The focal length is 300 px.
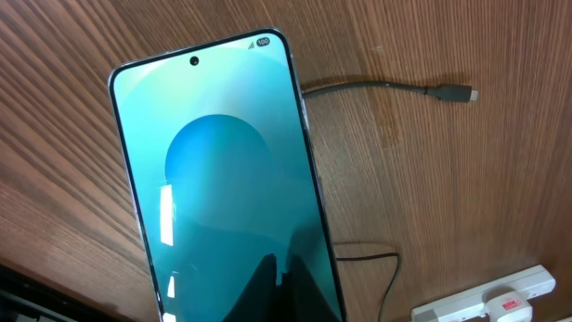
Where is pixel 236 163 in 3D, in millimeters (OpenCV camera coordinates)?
(-13, 1, 81)

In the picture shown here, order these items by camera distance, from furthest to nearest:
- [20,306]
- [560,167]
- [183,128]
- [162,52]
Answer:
[560,167]
[20,306]
[162,52]
[183,128]

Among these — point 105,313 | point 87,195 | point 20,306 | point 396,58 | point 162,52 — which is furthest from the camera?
point 105,313

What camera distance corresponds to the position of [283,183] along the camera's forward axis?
3.19 inches

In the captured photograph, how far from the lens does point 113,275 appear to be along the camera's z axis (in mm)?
297

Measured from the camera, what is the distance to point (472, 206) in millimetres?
324

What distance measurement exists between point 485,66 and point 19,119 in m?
0.323

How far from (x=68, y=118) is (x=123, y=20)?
0.253 feet

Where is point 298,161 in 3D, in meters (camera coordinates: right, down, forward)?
(0.003, 0.000, 0.081)

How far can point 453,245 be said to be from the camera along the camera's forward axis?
1.204 ft

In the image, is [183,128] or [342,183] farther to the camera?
[342,183]

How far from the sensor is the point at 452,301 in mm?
448

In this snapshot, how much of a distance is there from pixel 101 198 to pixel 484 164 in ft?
1.122

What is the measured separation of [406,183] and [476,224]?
13.6cm

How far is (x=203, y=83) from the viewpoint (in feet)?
0.258

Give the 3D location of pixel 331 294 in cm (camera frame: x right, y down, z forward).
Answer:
(1.4, 4.0, 8.8)

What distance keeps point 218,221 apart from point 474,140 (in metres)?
0.263

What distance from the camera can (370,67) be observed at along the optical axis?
20.8 centimetres

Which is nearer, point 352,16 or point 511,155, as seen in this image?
point 352,16

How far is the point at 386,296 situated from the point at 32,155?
426mm

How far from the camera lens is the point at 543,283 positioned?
16.84 inches

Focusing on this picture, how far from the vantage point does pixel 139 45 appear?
176 millimetres
